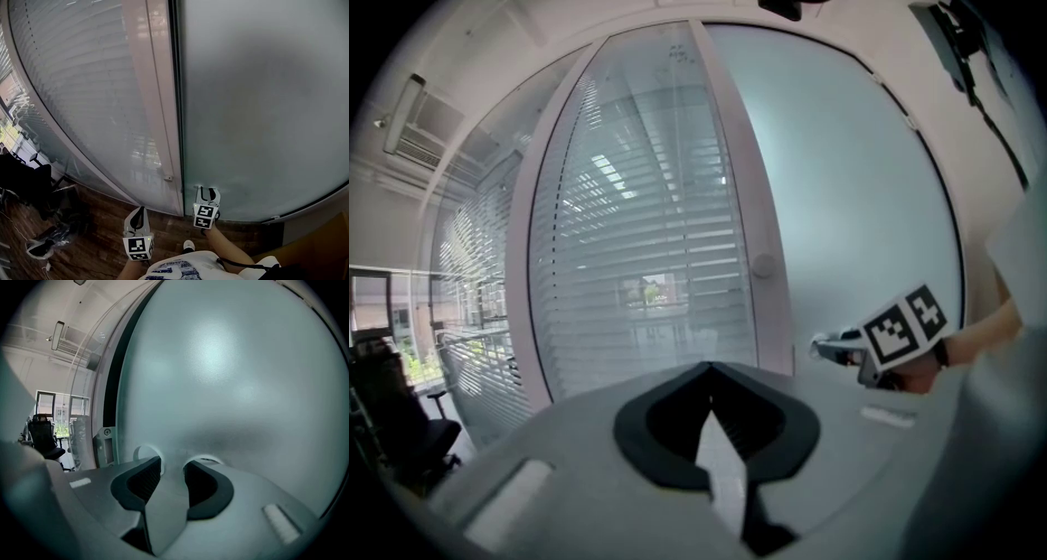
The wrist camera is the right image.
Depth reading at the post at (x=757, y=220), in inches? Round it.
Roughly 8 inches.
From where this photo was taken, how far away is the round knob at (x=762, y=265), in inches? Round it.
Roughly 8 inches.
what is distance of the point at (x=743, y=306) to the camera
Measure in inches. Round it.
Roughly 9 inches.
